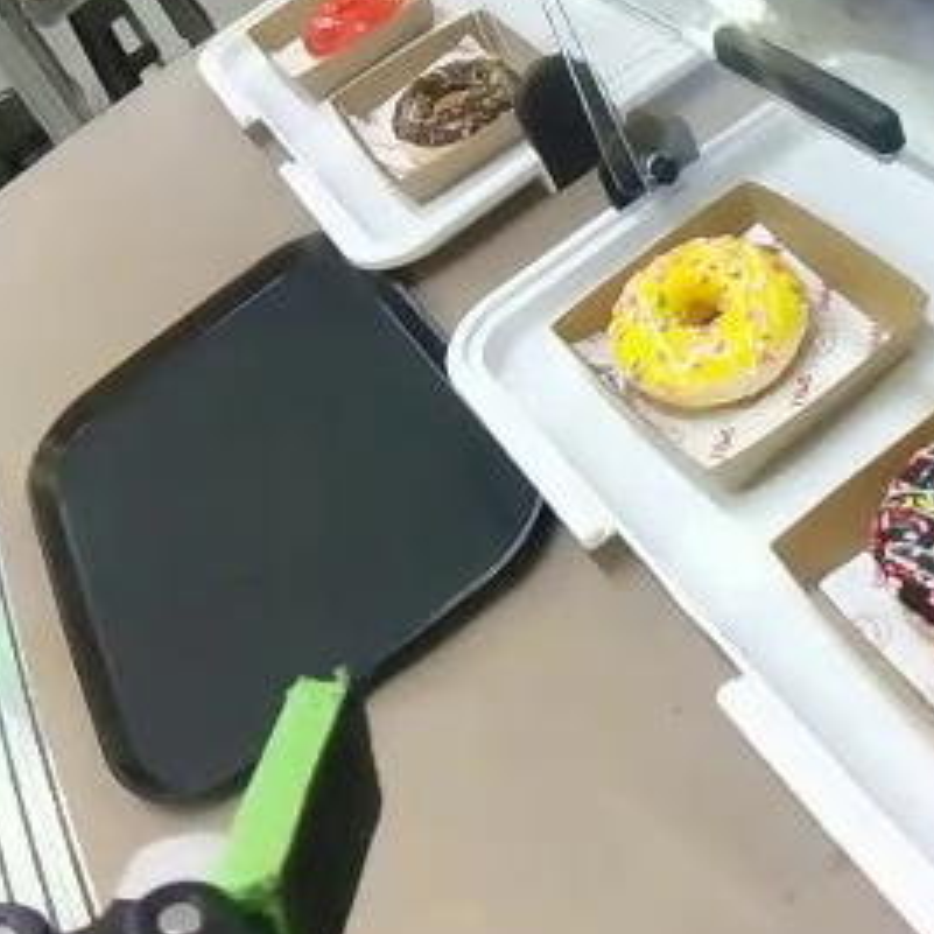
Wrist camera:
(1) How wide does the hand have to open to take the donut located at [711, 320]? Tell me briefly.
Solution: About 9.4 cm.
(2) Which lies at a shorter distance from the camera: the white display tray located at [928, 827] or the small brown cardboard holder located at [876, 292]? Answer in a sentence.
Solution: Pretty sure it's the white display tray.
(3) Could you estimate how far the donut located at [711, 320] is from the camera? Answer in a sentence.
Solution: I'd estimate 59.6 cm.
